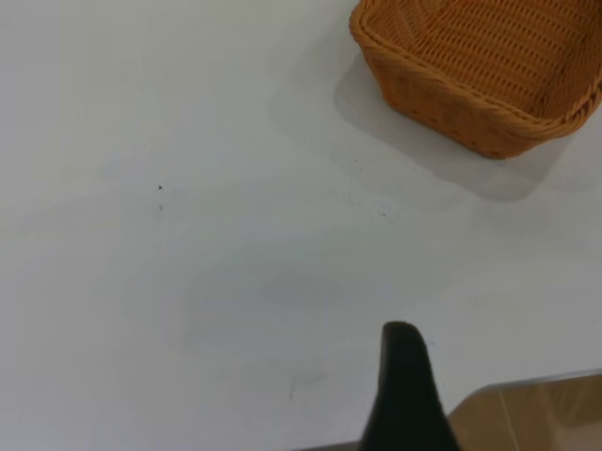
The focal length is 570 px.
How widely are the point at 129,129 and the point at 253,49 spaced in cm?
14.8

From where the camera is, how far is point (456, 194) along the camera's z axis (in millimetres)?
496

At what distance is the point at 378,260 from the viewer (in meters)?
0.468

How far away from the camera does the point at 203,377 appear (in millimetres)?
430

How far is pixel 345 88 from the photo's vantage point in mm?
554

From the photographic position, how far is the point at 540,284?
456 millimetres

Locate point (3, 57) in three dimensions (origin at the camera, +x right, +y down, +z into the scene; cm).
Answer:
(-30.4, -17.5, 58.1)

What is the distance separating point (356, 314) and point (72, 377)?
0.714ft

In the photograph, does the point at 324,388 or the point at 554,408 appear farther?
the point at 554,408

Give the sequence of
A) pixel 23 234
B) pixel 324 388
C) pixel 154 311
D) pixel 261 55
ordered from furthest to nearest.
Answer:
pixel 261 55 > pixel 23 234 > pixel 154 311 > pixel 324 388

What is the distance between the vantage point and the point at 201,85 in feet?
1.836

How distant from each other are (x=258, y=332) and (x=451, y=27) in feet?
1.180

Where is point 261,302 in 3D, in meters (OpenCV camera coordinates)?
(-0.037, 0.055, 0.455)

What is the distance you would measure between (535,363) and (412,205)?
0.514 feet

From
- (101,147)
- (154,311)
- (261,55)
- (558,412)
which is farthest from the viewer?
(558,412)

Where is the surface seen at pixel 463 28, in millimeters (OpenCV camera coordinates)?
(154, -202, 575)

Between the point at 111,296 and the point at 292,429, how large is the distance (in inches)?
7.00

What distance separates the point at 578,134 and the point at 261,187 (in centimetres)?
28.8

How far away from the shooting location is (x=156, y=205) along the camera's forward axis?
19.63 inches

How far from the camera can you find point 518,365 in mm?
428

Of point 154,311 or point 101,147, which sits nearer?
point 154,311

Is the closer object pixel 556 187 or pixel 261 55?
pixel 556 187

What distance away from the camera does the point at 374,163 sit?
1.683 feet
